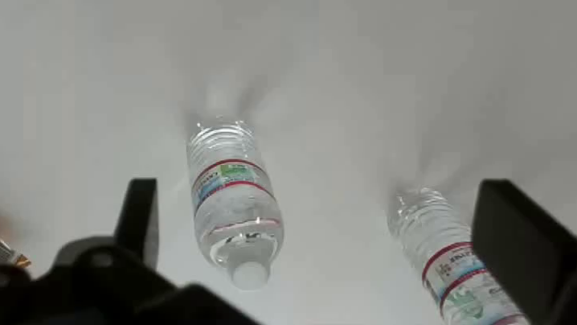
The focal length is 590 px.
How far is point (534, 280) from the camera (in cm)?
13.2
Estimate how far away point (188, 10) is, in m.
0.496
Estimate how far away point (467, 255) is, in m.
0.483
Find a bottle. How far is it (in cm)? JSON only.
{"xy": [237, 215], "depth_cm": 40.4}
